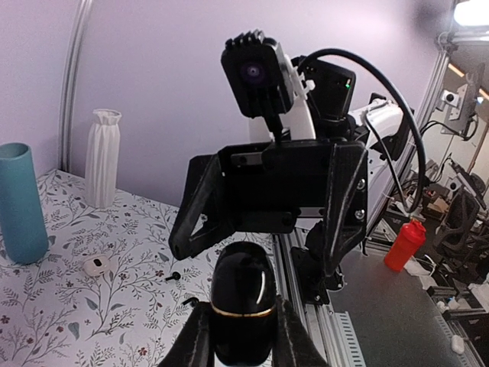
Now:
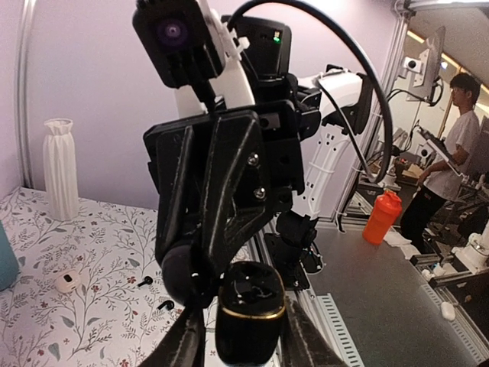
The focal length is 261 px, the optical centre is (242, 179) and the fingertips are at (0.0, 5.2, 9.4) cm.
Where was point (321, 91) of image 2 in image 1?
[367, 127]
